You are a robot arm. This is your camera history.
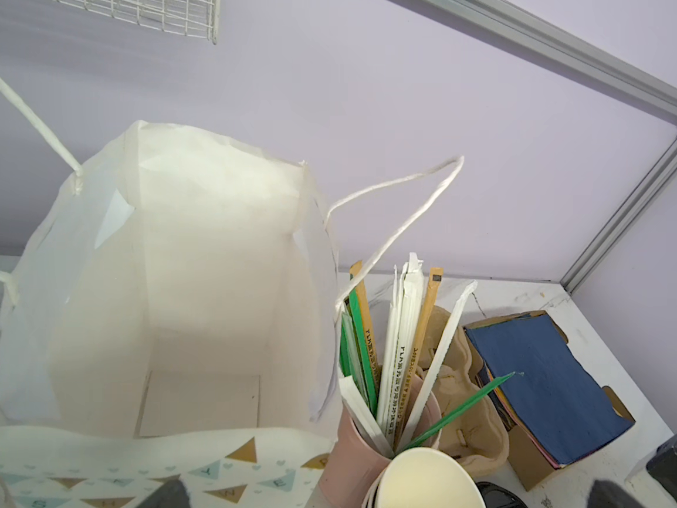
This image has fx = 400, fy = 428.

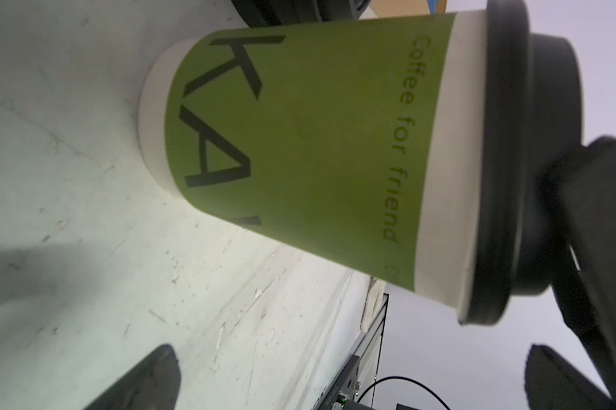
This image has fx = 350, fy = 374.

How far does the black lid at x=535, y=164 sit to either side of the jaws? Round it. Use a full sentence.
For the fingers to line up with the black lid at x=535, y=164, the hand should shift 4 cm right.
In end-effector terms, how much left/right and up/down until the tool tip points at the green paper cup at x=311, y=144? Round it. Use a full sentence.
The sideways and vertical offset from the gripper's axis to the green paper cup at x=311, y=144 is 1 cm left and 5 cm up.
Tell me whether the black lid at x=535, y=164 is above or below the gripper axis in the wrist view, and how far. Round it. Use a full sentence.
On the wrist cam picture, the black lid at x=535, y=164 is away from where the fingers aim, vertically, by 6 cm up.
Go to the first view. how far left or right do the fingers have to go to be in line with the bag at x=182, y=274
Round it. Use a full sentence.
Seen from the wrist camera, the bag at x=182, y=274 is offset from the fingertips by 18 cm left.
